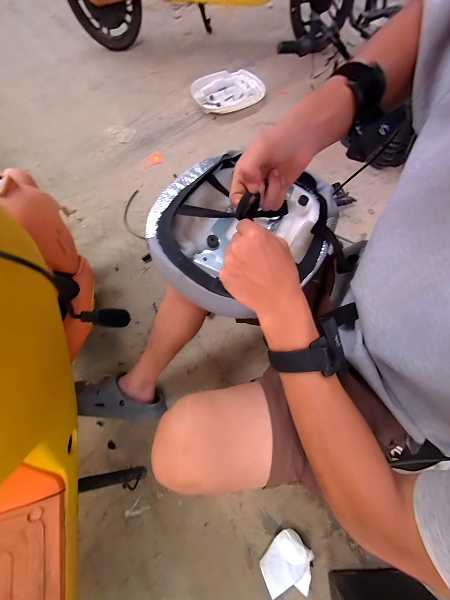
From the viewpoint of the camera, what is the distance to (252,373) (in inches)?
25.79

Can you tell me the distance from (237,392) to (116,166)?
3.693 ft

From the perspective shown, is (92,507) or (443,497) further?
(92,507)

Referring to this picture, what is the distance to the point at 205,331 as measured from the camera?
69.9 centimetres

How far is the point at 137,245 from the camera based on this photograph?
0.835 m

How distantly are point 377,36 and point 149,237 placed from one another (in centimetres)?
35.0

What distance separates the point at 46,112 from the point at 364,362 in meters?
1.739

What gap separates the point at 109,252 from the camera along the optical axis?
32.27 inches

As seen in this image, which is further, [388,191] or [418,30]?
[388,191]

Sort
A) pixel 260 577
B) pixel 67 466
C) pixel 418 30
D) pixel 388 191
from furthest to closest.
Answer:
1. pixel 388 191
2. pixel 260 577
3. pixel 67 466
4. pixel 418 30

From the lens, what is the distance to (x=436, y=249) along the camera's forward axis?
227mm

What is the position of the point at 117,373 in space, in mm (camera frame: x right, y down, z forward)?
(-290, 204, 584)

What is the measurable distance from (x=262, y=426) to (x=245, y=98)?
149.2cm

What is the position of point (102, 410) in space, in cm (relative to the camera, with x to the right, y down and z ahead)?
(-30.7, 27.9, 53.5)

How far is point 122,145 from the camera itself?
3.425 ft

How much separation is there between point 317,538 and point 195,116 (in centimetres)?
163.8

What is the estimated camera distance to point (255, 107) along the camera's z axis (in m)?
1.153

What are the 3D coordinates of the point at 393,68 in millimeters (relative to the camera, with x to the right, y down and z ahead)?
(193, -264, 262)

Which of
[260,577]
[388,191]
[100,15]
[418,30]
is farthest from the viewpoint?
[100,15]

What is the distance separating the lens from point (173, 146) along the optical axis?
3.413 feet

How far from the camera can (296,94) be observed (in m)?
1.186

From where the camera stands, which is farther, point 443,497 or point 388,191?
point 388,191

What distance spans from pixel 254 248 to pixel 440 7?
0.306 meters
